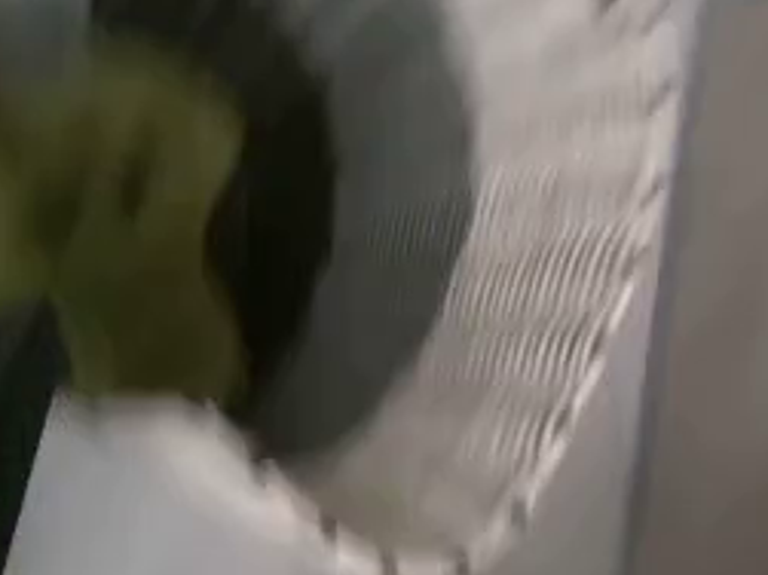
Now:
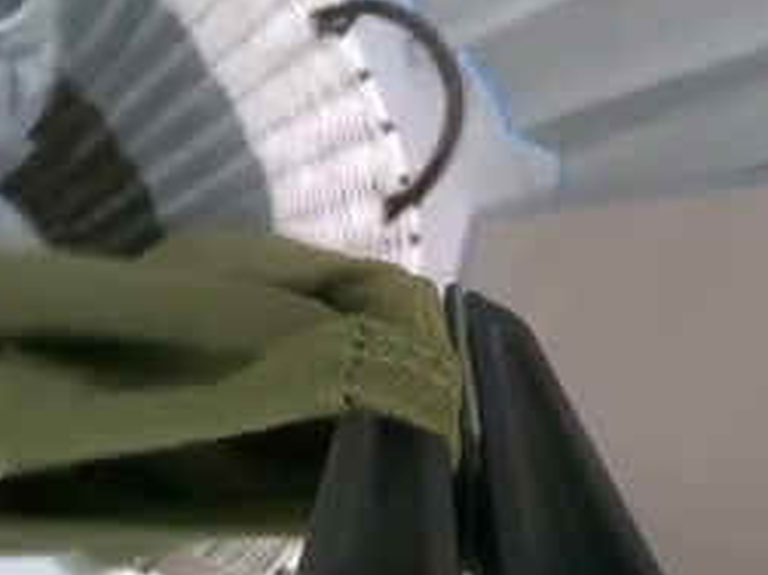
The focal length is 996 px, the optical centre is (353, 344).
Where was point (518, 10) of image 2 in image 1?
out of view
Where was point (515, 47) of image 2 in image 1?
out of view
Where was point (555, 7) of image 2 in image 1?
out of view
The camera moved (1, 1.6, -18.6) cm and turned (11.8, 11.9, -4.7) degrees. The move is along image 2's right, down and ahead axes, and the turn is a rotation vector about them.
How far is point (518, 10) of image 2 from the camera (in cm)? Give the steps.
In image 1: out of view, so can't triangulate
Depth by eye ≈ 133.8 cm
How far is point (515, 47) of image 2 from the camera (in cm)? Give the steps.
In image 1: out of view, so can't triangulate
Depth by eye ≈ 147.2 cm
